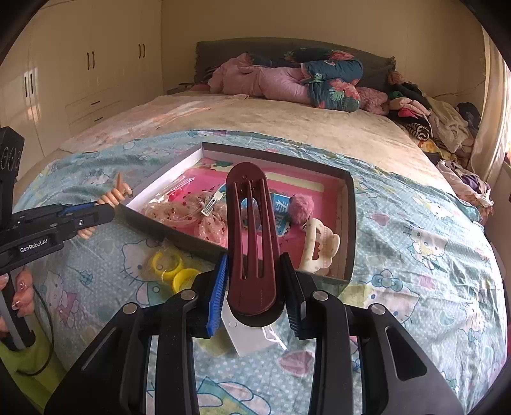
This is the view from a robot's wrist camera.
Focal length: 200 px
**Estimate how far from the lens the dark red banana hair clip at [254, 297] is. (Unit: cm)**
8.6 cm

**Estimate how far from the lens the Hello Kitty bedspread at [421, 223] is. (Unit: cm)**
26.1 cm

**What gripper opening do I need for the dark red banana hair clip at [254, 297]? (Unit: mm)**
30 mm

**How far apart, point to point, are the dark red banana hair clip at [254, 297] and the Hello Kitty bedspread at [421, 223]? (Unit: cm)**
35.5 cm

